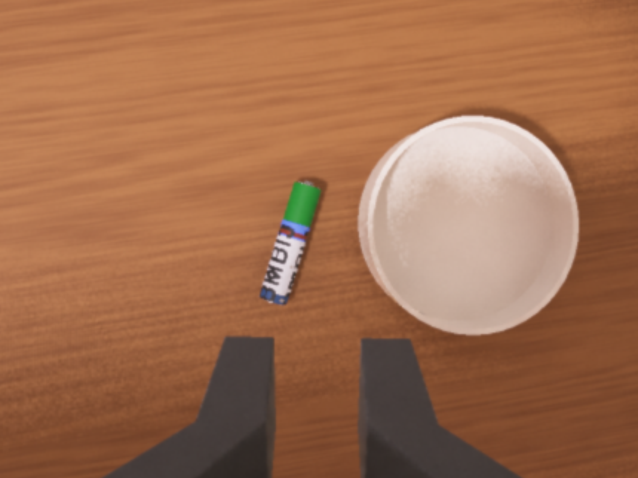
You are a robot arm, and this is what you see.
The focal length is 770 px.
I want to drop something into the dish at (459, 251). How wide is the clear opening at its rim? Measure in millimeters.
73
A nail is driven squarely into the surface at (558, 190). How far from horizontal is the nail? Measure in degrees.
2
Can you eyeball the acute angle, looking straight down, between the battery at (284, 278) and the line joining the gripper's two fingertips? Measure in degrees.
73
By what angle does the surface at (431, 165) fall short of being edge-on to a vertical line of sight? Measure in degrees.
90
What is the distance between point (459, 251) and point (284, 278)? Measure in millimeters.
67
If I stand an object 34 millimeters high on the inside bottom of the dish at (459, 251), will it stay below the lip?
no
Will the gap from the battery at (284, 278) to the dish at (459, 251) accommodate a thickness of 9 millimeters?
yes
